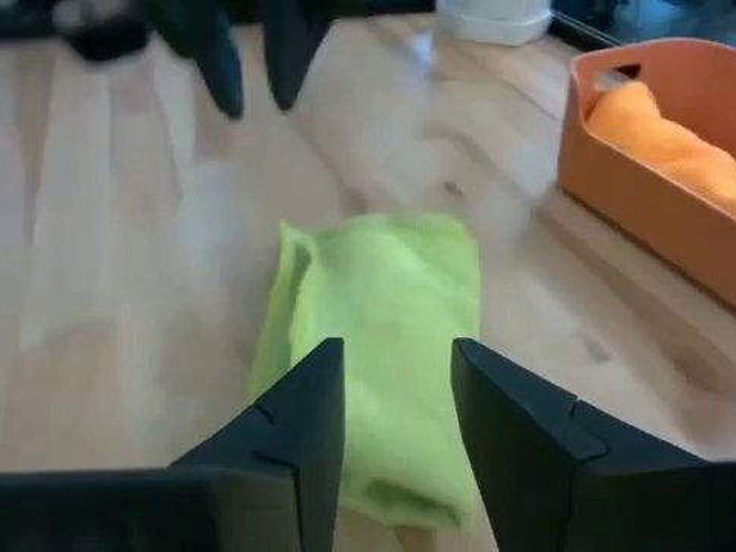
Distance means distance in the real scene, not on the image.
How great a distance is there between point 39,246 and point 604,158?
34.1 centimetres

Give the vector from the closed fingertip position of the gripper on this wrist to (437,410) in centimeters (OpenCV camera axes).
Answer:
(1.8, 3.5, 8.9)

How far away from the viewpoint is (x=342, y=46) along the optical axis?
54.7cm

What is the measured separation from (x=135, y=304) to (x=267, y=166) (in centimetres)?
15.0

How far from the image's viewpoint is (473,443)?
9.4 centimetres

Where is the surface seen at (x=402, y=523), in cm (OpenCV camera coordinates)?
(1.2, 8.8, 17.8)

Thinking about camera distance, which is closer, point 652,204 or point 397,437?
point 397,437

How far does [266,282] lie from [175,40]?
0.409ft

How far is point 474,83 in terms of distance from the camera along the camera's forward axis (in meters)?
0.487

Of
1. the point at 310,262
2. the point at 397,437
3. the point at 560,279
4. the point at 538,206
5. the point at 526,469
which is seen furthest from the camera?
the point at 538,206

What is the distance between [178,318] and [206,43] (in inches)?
5.24

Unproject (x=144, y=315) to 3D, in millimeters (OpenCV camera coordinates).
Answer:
(-113, 20, 252)

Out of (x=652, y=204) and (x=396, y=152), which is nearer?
(x=652, y=204)

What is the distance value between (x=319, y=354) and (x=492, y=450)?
0.114 ft

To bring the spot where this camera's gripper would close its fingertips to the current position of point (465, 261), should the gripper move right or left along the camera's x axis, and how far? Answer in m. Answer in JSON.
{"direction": "right", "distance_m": 0.039}

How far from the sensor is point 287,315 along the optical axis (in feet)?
0.718

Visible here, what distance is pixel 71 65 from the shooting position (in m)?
0.479

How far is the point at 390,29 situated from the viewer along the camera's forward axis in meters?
0.596

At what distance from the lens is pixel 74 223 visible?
1.001ft

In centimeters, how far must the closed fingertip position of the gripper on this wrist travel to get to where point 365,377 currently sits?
9.9

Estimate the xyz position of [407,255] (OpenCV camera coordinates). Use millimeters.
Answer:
(19, -10, 246)

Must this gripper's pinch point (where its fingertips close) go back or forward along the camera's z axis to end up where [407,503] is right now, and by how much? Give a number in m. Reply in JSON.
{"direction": "forward", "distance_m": 0.068}

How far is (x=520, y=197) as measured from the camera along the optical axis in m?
0.346

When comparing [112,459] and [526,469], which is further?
[112,459]

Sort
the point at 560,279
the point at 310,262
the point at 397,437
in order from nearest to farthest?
the point at 397,437, the point at 310,262, the point at 560,279

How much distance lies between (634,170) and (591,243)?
4.8cm

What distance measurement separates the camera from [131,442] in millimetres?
201
